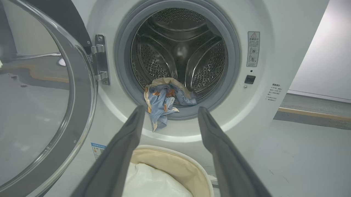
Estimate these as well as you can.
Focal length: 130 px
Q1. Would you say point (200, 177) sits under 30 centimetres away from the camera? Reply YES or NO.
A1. NO

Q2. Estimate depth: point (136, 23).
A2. approx. 32.4 centimetres

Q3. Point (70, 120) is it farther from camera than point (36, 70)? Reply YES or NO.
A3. YES

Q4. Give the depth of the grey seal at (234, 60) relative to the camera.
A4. approx. 33.0 centimetres

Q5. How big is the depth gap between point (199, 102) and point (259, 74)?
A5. approx. 10.0 centimetres

